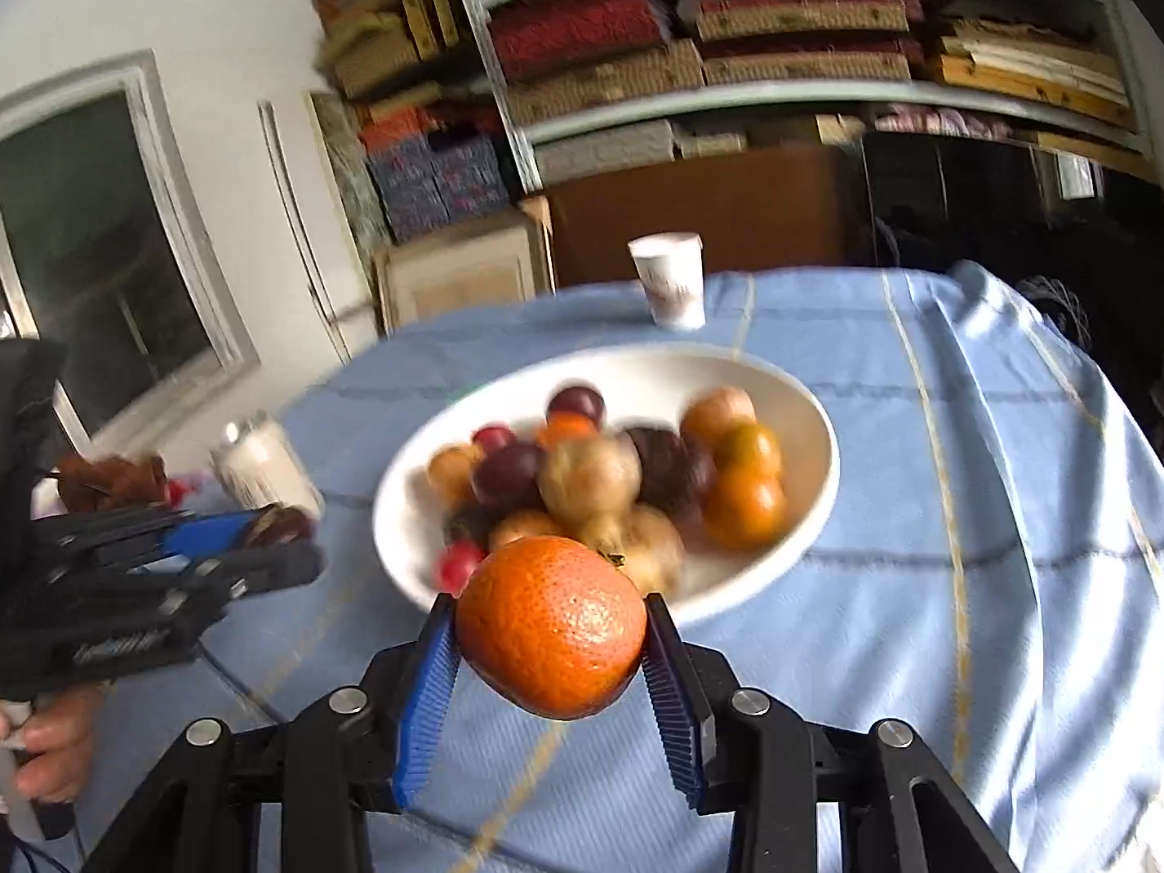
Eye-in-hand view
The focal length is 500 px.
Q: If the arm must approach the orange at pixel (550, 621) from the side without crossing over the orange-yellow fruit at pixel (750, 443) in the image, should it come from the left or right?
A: Left
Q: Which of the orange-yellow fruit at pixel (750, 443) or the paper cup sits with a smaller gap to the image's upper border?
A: The paper cup
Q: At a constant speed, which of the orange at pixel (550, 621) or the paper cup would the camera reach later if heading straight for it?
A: The paper cup
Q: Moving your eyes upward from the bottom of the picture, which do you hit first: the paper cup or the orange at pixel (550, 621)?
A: The orange
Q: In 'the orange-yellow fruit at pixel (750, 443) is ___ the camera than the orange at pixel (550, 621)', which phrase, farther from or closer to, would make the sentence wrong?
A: Closer to
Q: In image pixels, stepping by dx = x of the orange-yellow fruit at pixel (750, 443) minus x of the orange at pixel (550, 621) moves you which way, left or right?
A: Right
